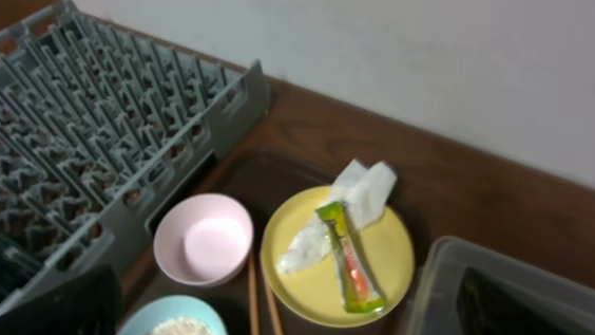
The point at <73, 268> has a depth from the camera of 366 mm.
The range from the camera to the point at <329, 334> is 383 mm.
Measured point to point, the point at <73, 268> and the point at <364, 267> are 330 mm apart.
